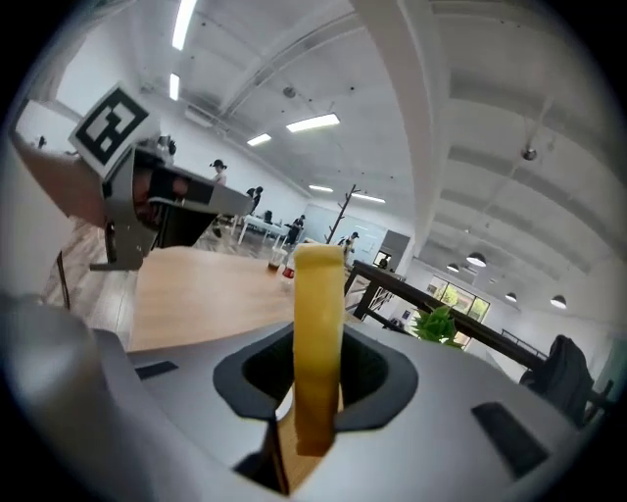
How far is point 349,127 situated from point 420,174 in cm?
257.0

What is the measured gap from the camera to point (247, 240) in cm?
444.4

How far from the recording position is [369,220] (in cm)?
570.8

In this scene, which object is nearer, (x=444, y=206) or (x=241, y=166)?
(x=444, y=206)

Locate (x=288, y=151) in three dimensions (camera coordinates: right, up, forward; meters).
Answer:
(-1.131, 3.974, 5.257)

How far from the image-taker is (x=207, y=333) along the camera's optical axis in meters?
0.269

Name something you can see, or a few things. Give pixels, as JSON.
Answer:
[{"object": "bread", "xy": [318, 323]}]

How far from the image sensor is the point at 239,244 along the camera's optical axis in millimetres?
3722

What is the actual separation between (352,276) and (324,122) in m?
2.537

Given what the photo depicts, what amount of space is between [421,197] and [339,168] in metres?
3.996

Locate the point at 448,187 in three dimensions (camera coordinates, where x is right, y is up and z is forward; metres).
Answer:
(3.485, 1.664, 2.990)

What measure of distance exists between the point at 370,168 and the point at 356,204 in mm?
2039

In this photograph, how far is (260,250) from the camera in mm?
4077

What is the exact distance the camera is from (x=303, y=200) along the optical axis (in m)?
7.167

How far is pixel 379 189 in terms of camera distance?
5.223 metres

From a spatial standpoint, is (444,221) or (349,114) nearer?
(349,114)

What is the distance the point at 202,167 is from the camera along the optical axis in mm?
4028
